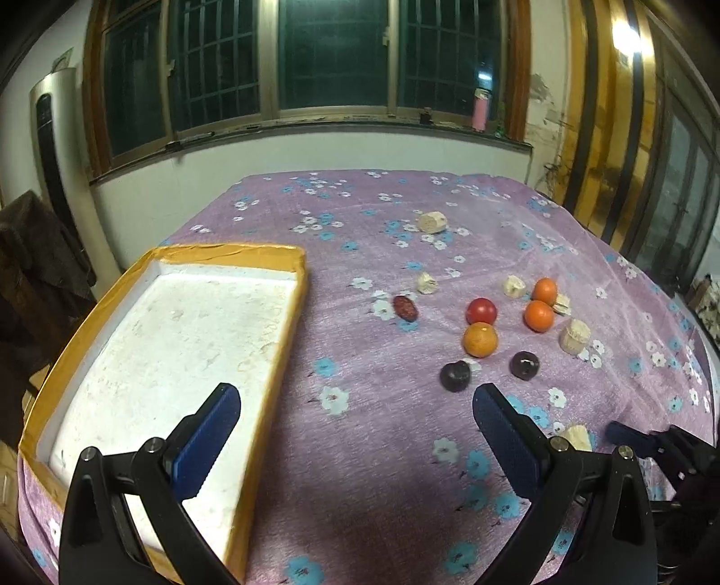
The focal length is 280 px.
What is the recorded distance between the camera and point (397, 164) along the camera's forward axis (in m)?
1.225

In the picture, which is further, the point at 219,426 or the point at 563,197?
the point at 563,197

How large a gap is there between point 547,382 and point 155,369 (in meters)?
0.357

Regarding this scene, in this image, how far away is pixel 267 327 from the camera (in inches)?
9.84

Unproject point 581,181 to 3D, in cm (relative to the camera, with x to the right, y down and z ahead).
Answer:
(117.1, -64.2, 99.0)

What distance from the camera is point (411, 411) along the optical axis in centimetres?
19.0

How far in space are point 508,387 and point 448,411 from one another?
0.198ft

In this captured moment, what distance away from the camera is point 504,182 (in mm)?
630

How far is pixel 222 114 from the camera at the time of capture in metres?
1.166

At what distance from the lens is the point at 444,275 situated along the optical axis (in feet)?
1.042

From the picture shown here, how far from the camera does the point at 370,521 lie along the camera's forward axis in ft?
0.421

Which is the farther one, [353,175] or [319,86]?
[319,86]

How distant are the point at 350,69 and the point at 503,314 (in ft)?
4.646

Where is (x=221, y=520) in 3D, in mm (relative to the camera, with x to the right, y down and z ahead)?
(-85, 134, 117)

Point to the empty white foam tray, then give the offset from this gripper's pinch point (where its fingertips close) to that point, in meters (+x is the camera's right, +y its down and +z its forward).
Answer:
(171, 342), offset (-0.180, 0.003, 0.094)

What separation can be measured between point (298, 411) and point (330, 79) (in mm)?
1493

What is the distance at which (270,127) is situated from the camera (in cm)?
107.5
